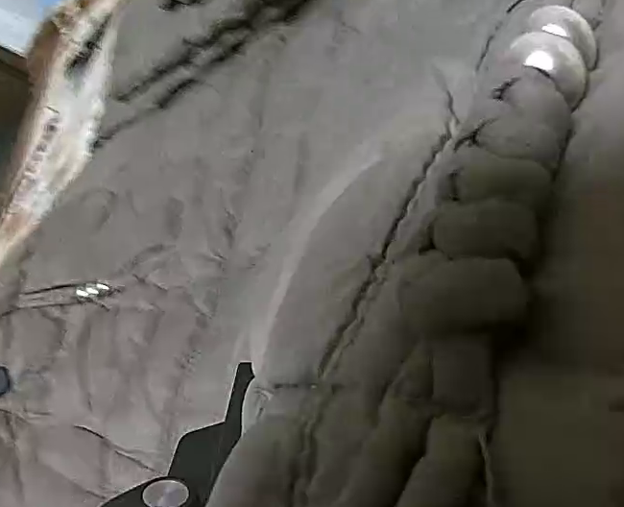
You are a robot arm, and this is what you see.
### need distance the surface at (491, 504) to the surface at (516, 278)
In centimetres, please. Roughly is fine. Number only.
3

### In this picture, how far from the camera is the surface at (180, 489)? In centimetres, please. Roughly is fine. Number only.
8

### In the actual world, the surface at (407, 343) is how far from the surface at (553, 289)? In centimetres, please. Roughly is fine. Number only.
2

### Straight-line distance, the surface at (17, 28) to the surface at (180, 489)? In centimetres, please. Roughly is fine. Number only.
168

### From where this photo was taken, how far away is the surface at (516, 278)? In centimetres, please. Roughly is fine. Number only.
8

### Report the depth value at the surface at (17, 28). In centimetres, please. Roughly is fine. Number only.
141

### Depth to the surface at (491, 504), please. In centimetres, please. Roughly is fine. Number only.
6

### Give me the range from the camera to the surface at (162, 501). In centimetres, please. Roughly is fine. Number only.
8

